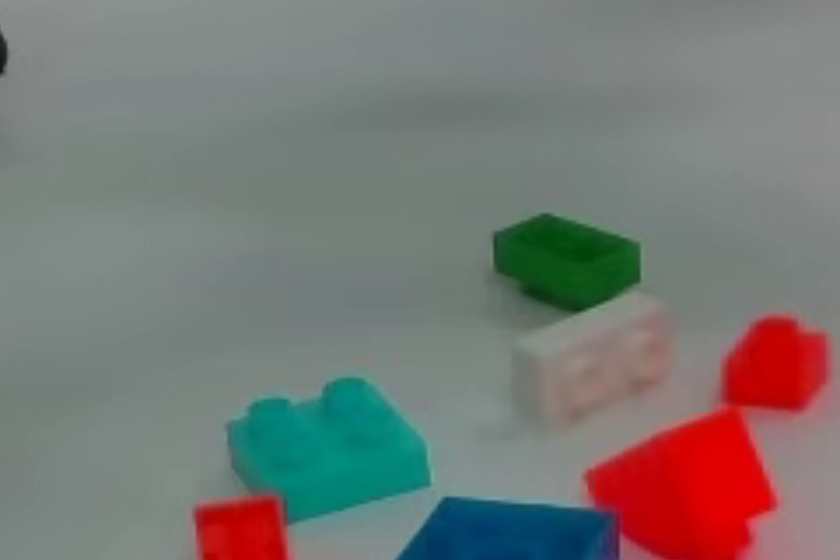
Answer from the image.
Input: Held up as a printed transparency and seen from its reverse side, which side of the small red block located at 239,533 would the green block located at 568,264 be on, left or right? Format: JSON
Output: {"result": "left"}
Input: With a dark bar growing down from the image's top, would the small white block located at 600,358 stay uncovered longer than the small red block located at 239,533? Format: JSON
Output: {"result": "no"}
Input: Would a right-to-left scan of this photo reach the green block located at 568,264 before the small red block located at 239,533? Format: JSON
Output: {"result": "yes"}
